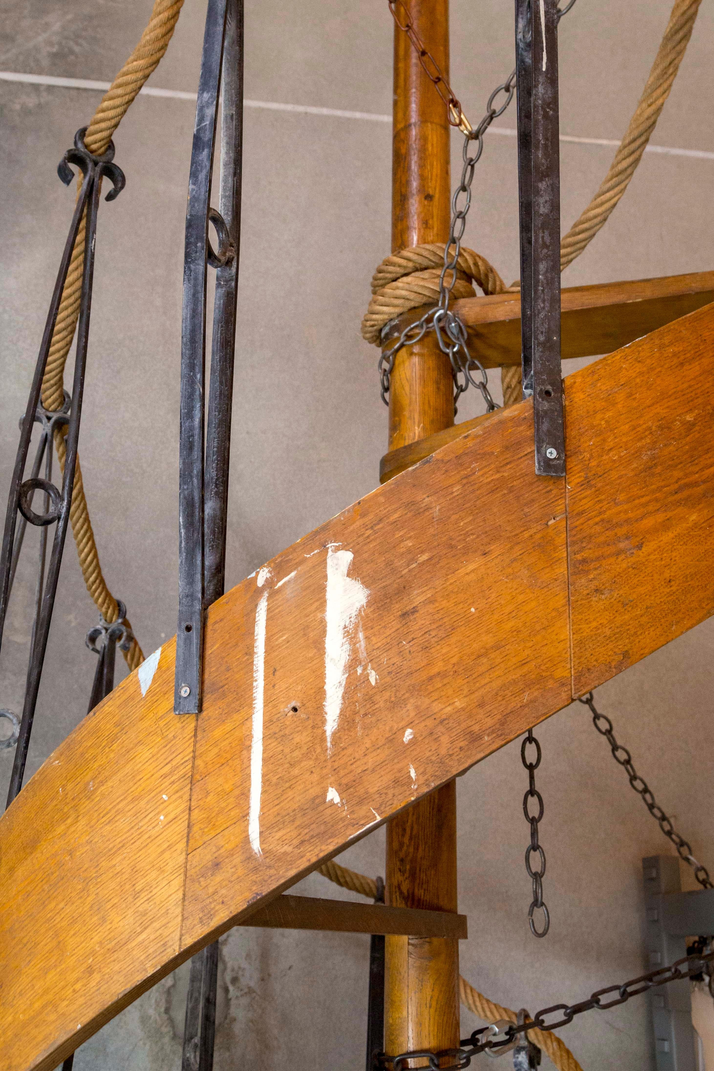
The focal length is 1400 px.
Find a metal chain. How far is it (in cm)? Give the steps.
Position in the image: (535, 836)
Edges: (529, 729), (539, 935)
Span in pixels = sqrt((539 - 529)^2 + (935 - 729)^2) = 206 px
Physical span ≈ 21.9 cm
Distance from the camera = focal length * physical span / span in pixels = 1400 * 21.9 / 206 = 148.8 cm
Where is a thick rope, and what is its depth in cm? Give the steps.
Position in the image: (422, 283)
Edges: (369, 302), (487, 260)
Span in pixels = sqrt((487 - 369)^2 + (302 - 260)^2) = 125 px
Physical span ≈ 13.8 cm
Distance from the camera = focal length * physical span / span in pixels = 1400 * 13.8 / 125 = 154.6 cm
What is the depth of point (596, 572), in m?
1.055
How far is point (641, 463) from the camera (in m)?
1.070
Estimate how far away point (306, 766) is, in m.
1.043
